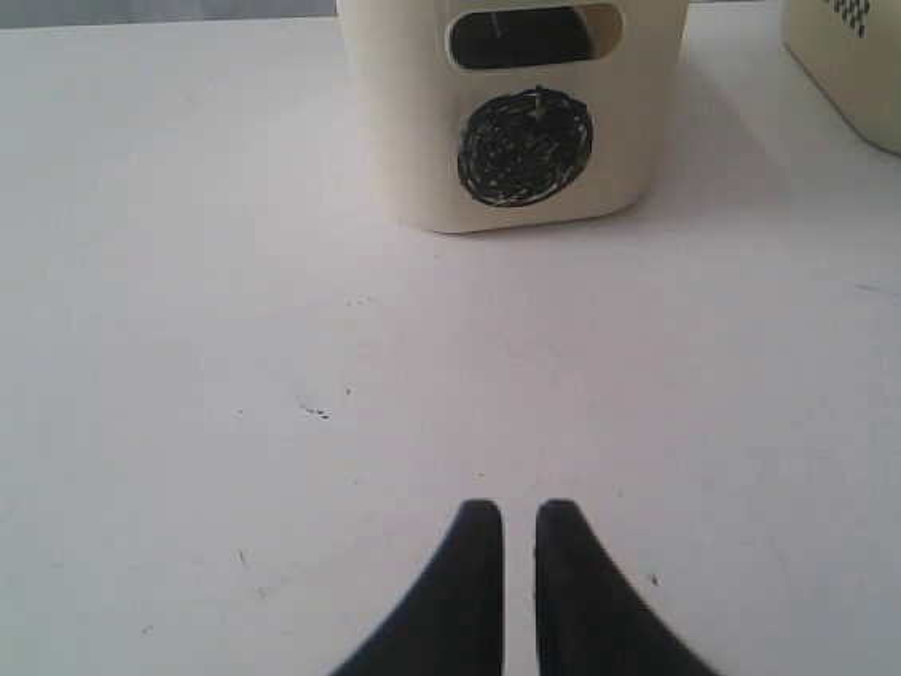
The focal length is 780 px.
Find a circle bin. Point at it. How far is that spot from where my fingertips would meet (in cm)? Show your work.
Where the fingertips would meet: pixel (518, 556), depth ≈ 12.0 cm
Circle bin: pixel (515, 112), depth ≈ 36.0 cm
Forward = object depth - fingertip depth = 36.0 - 12.0 = 24.0 cm
Right of the fingertips ≈ 0.2 cm
Down from the fingertips ≈ -13.9 cm
Total distance = sqrt(forward^2 + right^2 + down^2) = sqrt(24.0^2 + 0.2^2 + (-13.9)^2) = 27.7 cm
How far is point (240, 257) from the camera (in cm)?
40.3
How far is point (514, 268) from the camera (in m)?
0.395
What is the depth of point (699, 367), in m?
0.340
